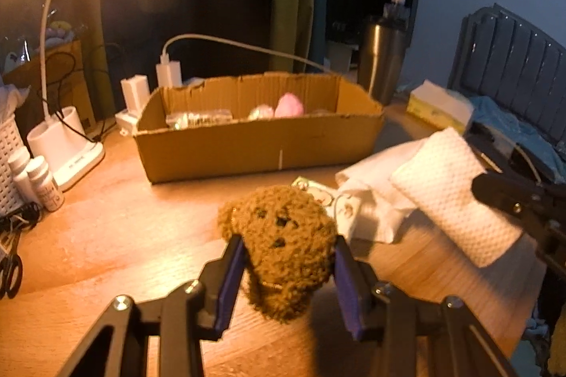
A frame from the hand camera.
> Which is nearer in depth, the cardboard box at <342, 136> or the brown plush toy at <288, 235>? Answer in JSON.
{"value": "brown plush toy"}
